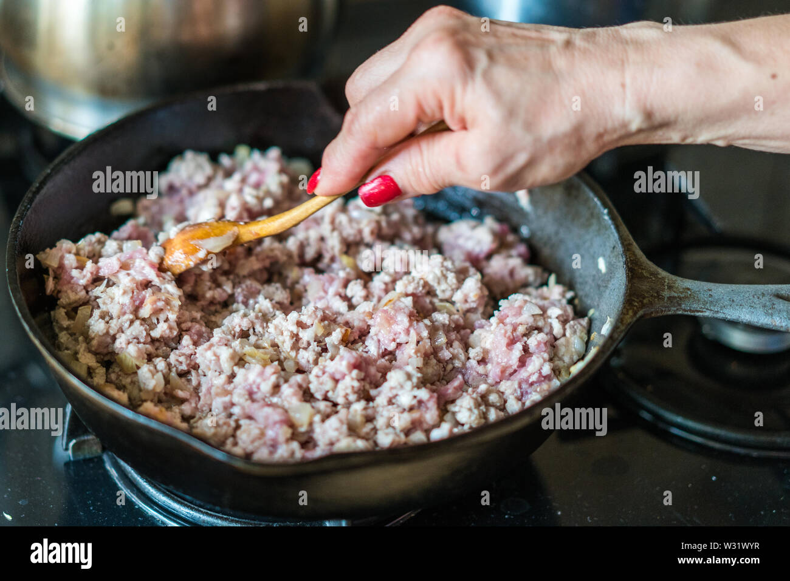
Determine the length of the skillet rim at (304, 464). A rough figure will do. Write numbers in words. twenty-three centimetres
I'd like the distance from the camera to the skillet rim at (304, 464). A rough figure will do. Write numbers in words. forty centimetres
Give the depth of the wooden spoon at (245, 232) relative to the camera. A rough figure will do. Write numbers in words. fifty-one centimetres
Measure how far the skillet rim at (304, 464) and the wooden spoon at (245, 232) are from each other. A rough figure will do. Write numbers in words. fifteen centimetres
